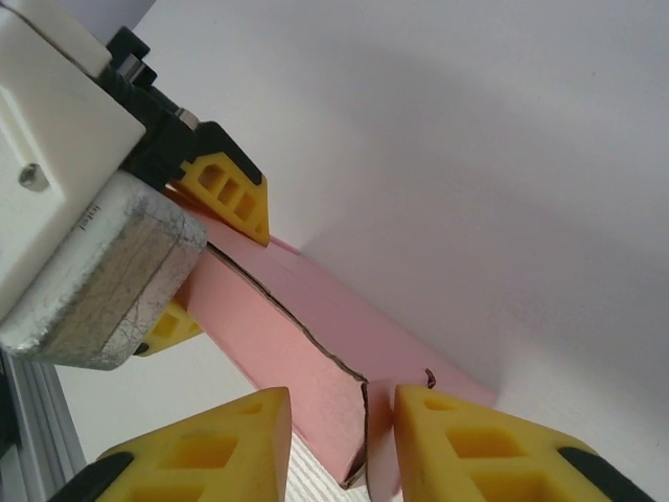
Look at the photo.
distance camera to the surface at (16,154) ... 91 millimeters
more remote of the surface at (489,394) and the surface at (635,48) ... the surface at (635,48)
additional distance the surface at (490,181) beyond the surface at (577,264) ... 35 millimeters
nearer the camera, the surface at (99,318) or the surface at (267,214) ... the surface at (99,318)
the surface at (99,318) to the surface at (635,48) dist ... 283 millimeters
